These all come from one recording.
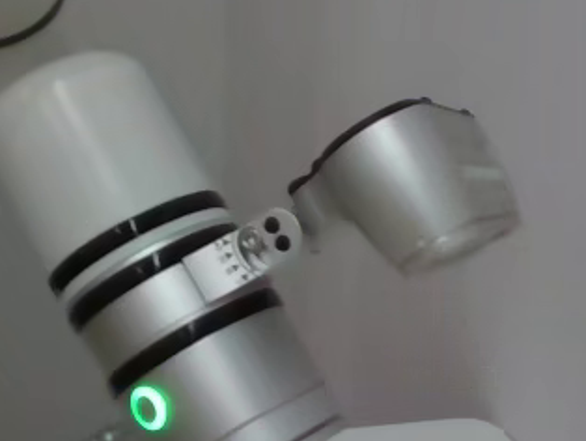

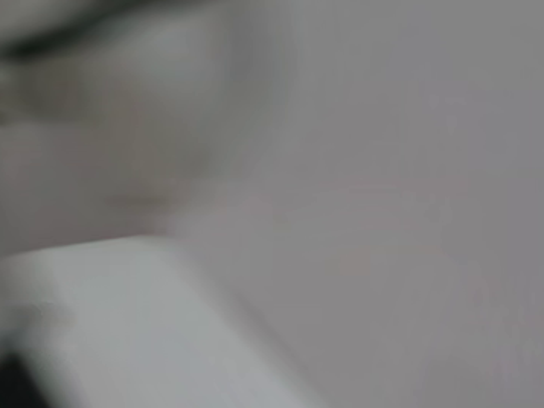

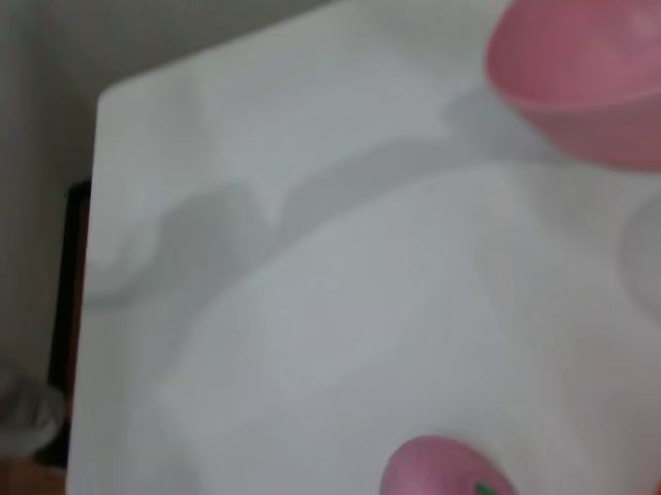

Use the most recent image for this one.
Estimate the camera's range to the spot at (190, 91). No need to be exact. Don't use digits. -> Sixty-two centimetres
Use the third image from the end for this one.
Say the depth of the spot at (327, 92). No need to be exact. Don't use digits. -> One hundred ten centimetres
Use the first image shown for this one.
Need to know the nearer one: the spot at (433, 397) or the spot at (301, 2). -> The spot at (433, 397)
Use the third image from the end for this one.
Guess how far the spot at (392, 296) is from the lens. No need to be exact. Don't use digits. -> One hundred one centimetres
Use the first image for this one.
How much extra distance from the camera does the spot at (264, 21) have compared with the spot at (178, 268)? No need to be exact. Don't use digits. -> Eighty-six centimetres
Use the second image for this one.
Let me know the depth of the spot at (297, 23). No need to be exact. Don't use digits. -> Fifty-nine centimetres
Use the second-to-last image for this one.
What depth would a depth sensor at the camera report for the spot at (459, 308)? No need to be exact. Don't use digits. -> Fifty-three centimetres
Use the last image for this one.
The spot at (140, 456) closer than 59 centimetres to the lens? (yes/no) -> Yes
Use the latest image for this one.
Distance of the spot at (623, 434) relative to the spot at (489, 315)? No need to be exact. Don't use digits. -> Ten centimetres
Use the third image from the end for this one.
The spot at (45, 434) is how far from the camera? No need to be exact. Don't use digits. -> One hundred thirty-four centimetres
